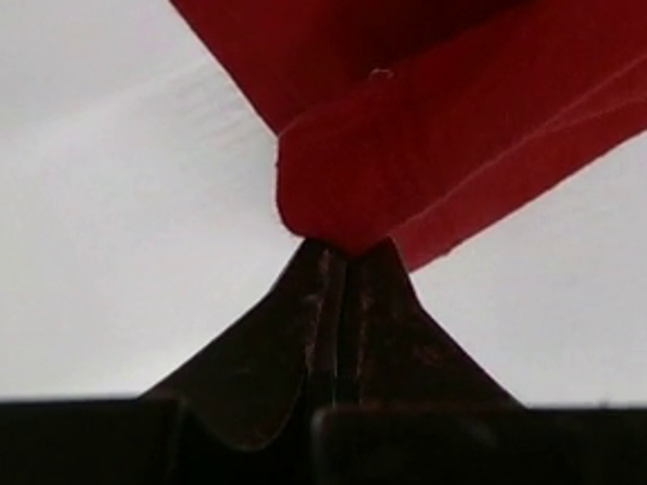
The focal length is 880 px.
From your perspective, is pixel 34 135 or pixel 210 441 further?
pixel 34 135

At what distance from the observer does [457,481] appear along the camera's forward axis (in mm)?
32

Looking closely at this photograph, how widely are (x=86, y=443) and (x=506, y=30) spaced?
0.17m

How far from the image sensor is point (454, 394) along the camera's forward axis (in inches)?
3.12

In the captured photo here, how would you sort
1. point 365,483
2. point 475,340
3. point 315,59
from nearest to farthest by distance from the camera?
point 365,483 → point 315,59 → point 475,340

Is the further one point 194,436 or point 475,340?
point 475,340

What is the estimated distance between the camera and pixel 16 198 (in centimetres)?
24.0

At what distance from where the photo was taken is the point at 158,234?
24.6cm

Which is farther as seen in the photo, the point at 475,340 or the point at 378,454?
the point at 475,340

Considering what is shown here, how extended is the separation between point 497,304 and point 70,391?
0.13m

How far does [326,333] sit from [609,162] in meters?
0.16

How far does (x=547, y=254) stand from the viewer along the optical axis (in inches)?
9.75

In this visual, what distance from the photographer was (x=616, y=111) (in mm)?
214

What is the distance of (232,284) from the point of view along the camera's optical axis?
25.5 cm

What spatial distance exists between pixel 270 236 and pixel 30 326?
78 millimetres

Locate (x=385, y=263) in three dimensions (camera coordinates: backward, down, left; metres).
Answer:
(-0.120, 0.003, -0.009)

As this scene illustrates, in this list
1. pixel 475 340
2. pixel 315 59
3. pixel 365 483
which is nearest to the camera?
pixel 365 483

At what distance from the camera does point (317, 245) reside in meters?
0.13

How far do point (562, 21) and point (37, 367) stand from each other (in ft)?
0.61

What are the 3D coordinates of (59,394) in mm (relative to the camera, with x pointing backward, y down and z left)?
(-282, 45, 80)

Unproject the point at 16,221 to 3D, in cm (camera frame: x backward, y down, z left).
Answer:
(-24.4, -0.6, 8.2)

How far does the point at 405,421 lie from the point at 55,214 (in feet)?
0.73

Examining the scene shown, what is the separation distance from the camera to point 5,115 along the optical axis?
8.87 inches
